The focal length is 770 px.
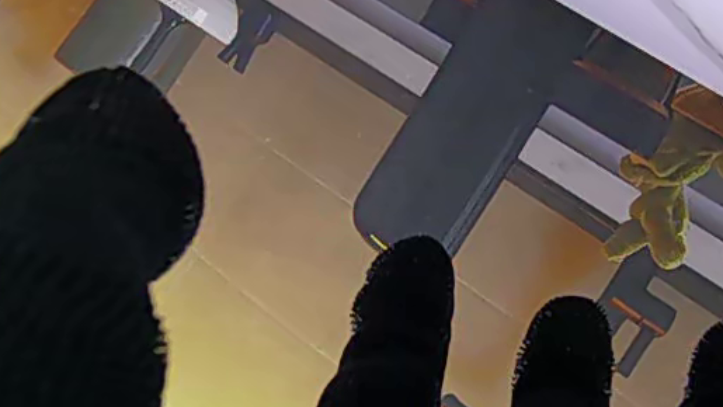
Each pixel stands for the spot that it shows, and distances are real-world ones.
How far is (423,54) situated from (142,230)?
52.4cm

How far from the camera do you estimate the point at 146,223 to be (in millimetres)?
80

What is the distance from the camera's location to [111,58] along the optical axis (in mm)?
702

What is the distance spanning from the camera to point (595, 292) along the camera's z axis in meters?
0.509

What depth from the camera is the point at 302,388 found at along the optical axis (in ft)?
1.962

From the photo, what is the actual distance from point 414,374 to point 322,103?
1.666 feet

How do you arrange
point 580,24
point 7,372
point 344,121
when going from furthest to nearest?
point 344,121 > point 580,24 > point 7,372

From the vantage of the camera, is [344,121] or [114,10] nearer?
[344,121]

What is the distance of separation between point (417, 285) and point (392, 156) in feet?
1.495

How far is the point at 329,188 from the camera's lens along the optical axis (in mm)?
608

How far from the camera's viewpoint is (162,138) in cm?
8.6

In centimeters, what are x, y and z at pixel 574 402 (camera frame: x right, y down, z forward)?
(3.6, 3.4, 12.7)

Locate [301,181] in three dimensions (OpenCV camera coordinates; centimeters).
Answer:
(-4.4, -1.7, 61.9)

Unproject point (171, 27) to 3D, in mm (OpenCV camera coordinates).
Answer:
(-154, -148, 684)

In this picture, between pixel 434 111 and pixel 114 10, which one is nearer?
pixel 434 111

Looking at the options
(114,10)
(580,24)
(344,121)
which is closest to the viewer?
(580,24)

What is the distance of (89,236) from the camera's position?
73 millimetres

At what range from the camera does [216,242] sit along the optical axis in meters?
0.641

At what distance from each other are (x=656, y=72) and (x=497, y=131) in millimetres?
121

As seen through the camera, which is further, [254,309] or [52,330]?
[254,309]

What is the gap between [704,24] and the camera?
1.202 feet

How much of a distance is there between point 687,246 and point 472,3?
0.781 ft

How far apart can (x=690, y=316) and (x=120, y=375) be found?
1.568 ft
